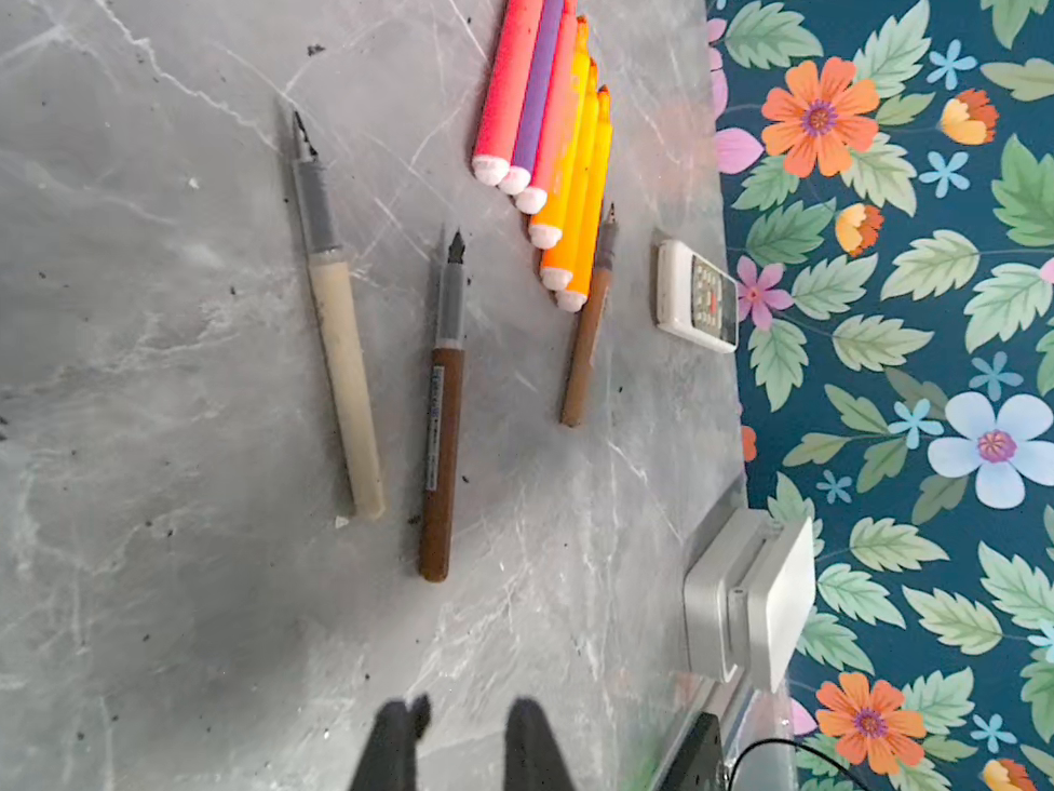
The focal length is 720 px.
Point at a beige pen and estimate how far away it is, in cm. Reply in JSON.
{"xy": [325, 252], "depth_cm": 22.6}
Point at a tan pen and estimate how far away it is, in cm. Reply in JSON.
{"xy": [606, 233], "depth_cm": 39.9}
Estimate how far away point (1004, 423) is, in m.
0.566
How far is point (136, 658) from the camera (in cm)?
17.9
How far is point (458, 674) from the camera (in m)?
0.284
